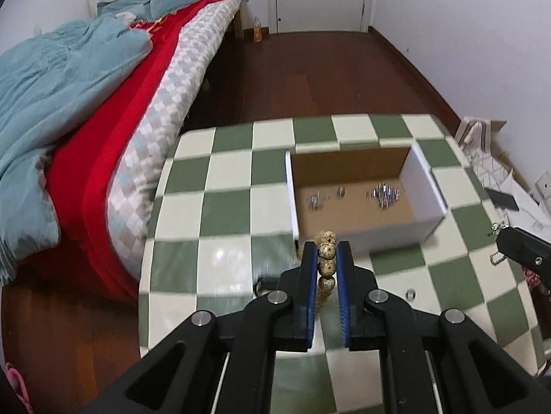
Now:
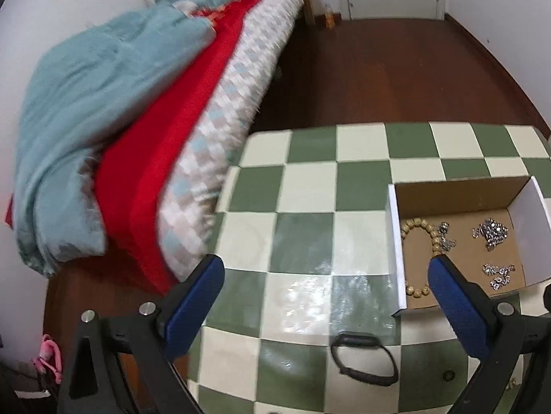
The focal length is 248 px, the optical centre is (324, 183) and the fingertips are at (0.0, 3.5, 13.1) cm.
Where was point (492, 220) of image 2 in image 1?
[384, 185]
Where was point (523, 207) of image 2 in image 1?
[409, 172]
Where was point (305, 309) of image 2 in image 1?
[230, 265]
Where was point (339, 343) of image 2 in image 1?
[259, 285]
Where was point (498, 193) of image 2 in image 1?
[387, 162]
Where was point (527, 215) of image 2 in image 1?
[413, 178]
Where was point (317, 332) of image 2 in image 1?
[242, 281]
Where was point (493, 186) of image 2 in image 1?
[380, 156]
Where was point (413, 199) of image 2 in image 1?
[308, 167]
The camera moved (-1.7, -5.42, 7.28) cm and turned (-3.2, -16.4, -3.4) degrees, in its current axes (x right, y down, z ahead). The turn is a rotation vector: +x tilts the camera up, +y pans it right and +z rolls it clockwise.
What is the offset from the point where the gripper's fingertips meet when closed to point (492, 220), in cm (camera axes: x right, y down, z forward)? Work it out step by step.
In image 1: (384, 185)
Lens distortion: too large to triangulate
Depth by eye: about 25.4 cm
Right of the camera: about 20.9 cm
Down from the camera: about 4.6 cm
From the fingertips = (right, down, depth) - fingertips = (20.9, 4.6, 25.4) - (0.0, 3.5, 13.1) = (20.9, 1.1, 12.3) cm
Between the fingers? no
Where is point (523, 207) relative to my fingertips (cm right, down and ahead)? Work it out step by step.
In image 1: (409, 172)
Lens distortion: too large to triangulate
Depth by eye: about 22.6 cm
Right of the camera: about 23.9 cm
Down from the camera: about 2.8 cm
From the fingertips = (right, down, depth) - fingertips = (23.9, 2.8, 22.6) - (0.0, 3.5, 13.1) = (23.9, -0.7, 9.5) cm
Between the fingers? no
